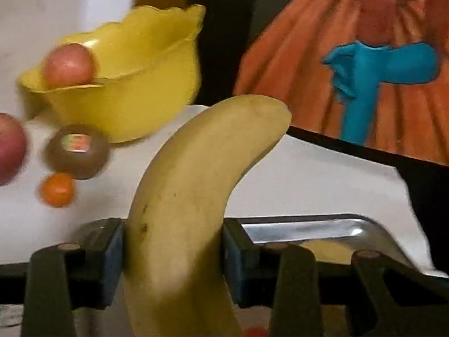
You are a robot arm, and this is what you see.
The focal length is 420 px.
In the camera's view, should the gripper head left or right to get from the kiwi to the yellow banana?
right

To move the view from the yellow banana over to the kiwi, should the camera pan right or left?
left

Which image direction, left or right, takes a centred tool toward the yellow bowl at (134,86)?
left

